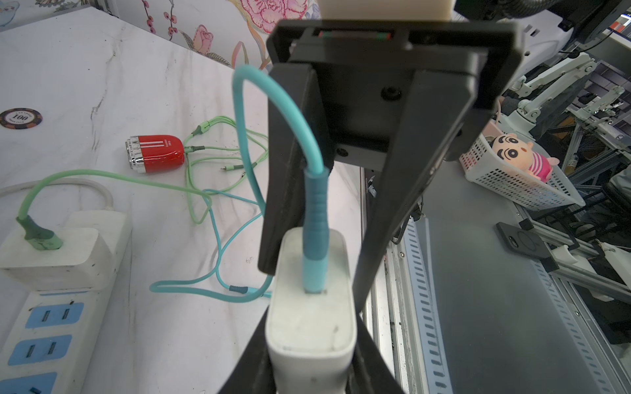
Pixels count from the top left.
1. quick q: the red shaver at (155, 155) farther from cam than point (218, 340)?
Yes
